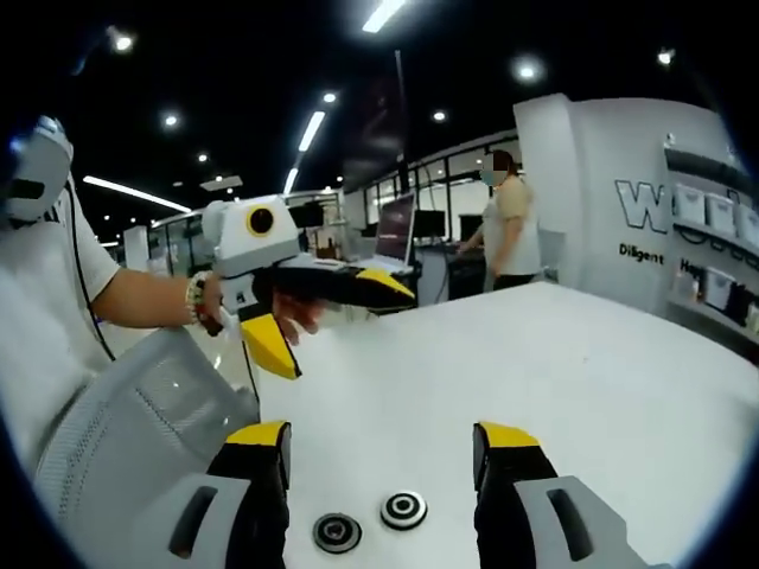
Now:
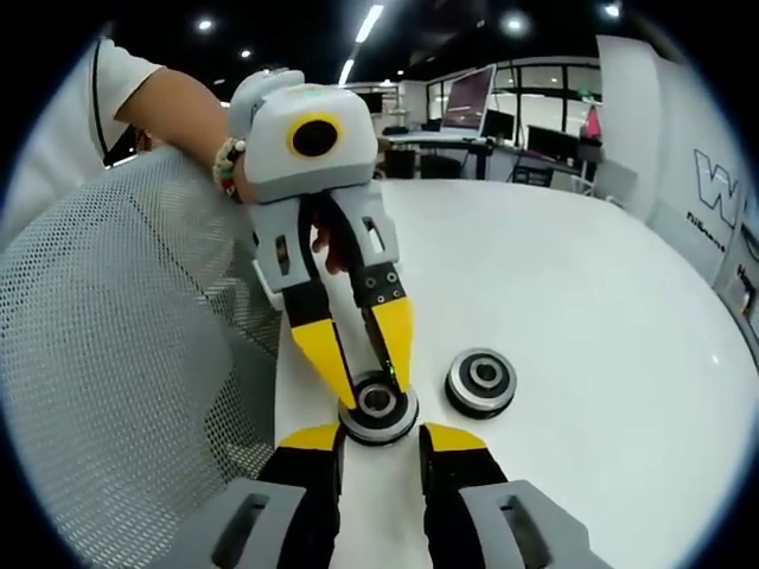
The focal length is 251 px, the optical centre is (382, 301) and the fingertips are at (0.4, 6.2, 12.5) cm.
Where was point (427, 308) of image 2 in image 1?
[363, 447]
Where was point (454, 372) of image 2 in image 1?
[383, 506]
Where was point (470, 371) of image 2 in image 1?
[392, 506]
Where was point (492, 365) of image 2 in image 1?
[407, 500]
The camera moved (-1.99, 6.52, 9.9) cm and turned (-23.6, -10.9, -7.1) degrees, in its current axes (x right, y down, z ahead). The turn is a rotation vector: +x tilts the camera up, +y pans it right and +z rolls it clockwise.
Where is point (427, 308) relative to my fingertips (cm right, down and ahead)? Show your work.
In image 1: (363, 447)
Lens distortion: too large to triangulate
Depth ~ 20.6 cm
Right of the camera = (x - centre x) * depth / focal length = (427 - 382) * 20.6 / 251 = 3.7 cm
Down from the camera = (y - centre y) * depth / focal length = (308 - 301) * 20.6 / 251 = 0.6 cm
Offset = (right, down, depth) - fingertips = (3.7, 0.6, 20.6) - (0.4, 6.2, 12.5) = (3.3, -5.6, 8.1) cm
Between the fingers? no
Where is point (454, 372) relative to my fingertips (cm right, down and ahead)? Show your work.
In image 1: (383, 506)
Lens distortion: too large to triangulate
Depth ~ 13.6 cm
Right of the camera ~ 4.2 cm
Down from the camera ~ 4.1 cm
Offset = (right, down, depth) - fingertips = (4.2, 4.1, 13.6) - (0.4, 6.2, 12.5) = (3.8, -2.1, 1.1) cm
Between the fingers? no
